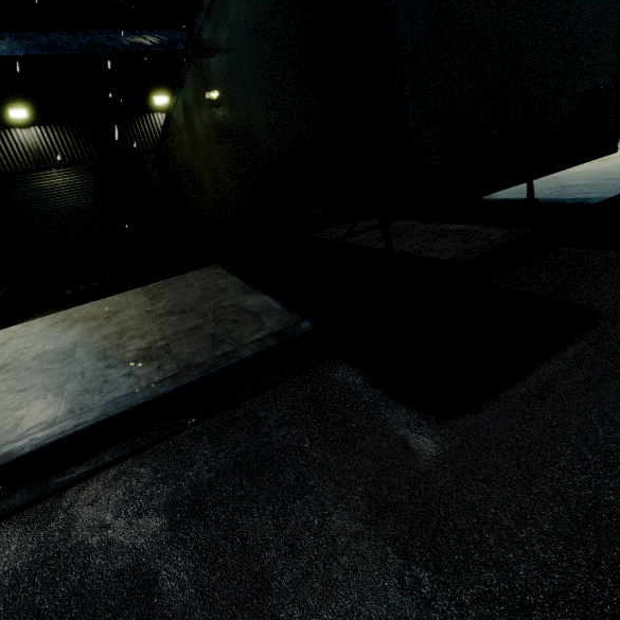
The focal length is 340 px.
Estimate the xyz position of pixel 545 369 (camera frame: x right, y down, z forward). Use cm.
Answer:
(229, 57, 324)

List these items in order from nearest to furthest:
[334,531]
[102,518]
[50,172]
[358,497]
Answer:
[334,531]
[358,497]
[102,518]
[50,172]

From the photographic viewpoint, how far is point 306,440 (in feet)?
10.0

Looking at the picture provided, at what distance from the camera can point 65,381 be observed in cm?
450

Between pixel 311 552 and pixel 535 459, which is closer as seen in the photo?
pixel 311 552

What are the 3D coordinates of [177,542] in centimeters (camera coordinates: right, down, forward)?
(-93, 162, 246)

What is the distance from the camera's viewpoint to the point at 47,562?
100 inches

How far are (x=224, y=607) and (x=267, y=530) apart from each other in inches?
18.2

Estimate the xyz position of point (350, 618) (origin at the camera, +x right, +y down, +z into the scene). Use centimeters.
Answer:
(22, 164, 185)

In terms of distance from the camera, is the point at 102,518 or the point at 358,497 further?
the point at 102,518

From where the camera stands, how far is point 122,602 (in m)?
2.18

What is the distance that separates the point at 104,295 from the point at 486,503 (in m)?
12.3

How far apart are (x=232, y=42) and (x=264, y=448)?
14.2 ft

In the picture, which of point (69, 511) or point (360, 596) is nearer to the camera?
point (360, 596)

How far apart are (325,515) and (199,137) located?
21.1ft

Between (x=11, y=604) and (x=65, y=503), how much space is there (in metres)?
0.73

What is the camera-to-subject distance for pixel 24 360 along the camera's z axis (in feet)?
17.8

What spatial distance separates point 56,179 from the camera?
1375 cm

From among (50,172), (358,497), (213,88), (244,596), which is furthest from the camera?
(50,172)

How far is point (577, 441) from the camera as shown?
2485 mm

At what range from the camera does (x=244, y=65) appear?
3.70m

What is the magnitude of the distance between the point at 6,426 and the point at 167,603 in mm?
2969

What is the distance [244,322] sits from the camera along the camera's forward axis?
16.6ft
